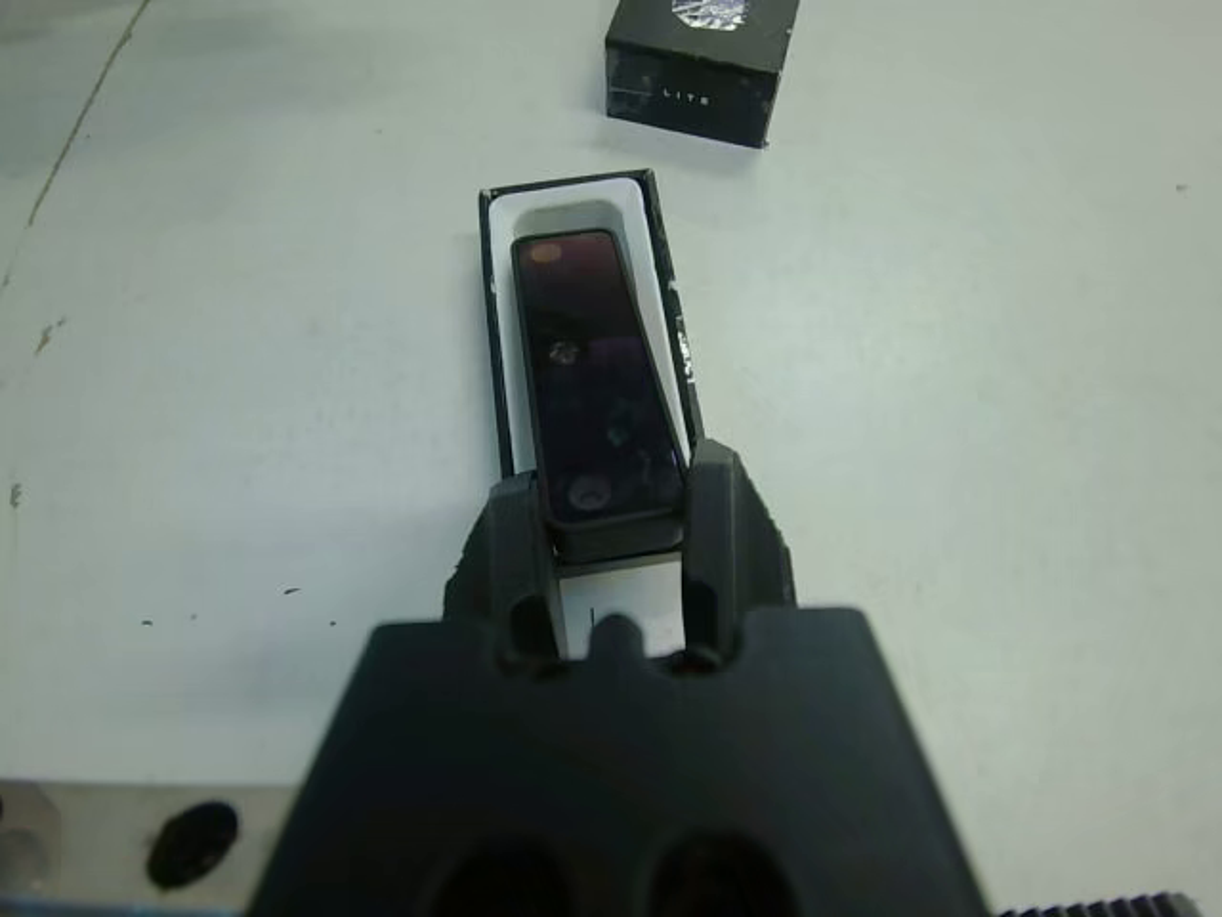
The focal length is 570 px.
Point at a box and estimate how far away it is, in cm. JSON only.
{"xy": [694, 65], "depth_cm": 16.7}
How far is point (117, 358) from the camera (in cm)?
16.2
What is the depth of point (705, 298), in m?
0.169
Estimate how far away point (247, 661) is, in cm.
13.9
